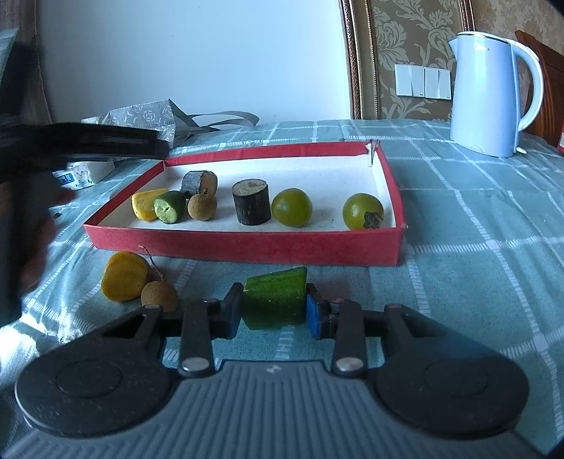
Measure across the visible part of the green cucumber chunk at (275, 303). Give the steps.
Actual size ≈ 3.0 cm
Edge pixels: (272, 272), (278, 328)
Size in pixels = √((278 - 272)² + (328 - 272)²) = 56 px
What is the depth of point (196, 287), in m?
0.195
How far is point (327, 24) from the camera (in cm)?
56.4
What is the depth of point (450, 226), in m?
0.208
